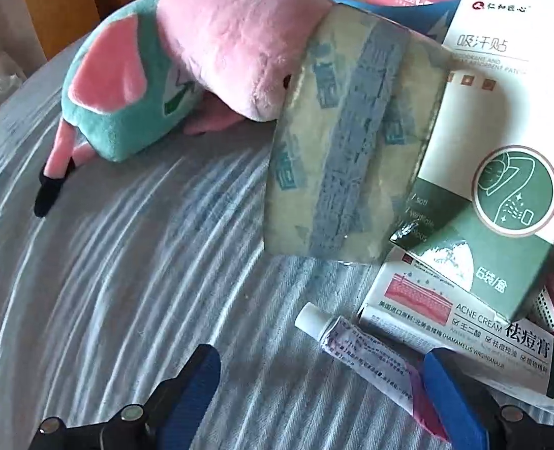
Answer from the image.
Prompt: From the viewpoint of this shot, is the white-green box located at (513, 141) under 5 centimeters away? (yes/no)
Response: No

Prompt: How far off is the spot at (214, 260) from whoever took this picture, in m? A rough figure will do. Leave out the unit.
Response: 0.14

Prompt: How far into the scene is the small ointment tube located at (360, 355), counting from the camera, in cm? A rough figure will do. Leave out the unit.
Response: 10

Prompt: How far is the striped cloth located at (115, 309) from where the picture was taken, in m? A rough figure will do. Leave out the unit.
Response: 0.13

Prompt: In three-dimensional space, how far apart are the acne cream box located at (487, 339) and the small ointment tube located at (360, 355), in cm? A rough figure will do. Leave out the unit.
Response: 5

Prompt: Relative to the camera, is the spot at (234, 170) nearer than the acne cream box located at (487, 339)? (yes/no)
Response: No

